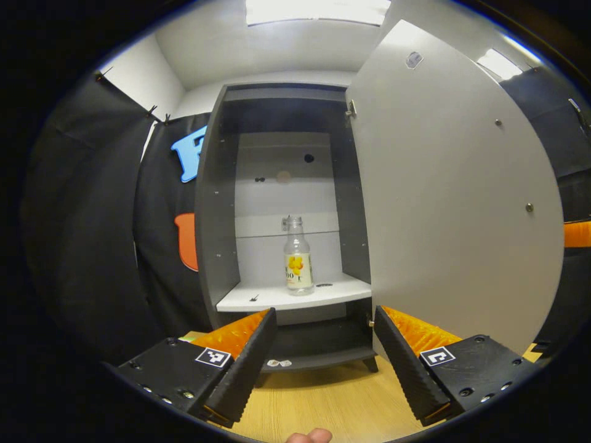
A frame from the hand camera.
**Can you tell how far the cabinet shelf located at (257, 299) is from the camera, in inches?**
15.3 in

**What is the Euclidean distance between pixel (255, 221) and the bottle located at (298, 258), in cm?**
27.8 cm

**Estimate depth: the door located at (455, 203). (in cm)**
16.6 cm

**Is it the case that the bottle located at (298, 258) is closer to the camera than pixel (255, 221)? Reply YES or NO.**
YES

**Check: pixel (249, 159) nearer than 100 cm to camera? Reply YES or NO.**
YES

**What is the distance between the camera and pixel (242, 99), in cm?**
40.9 cm

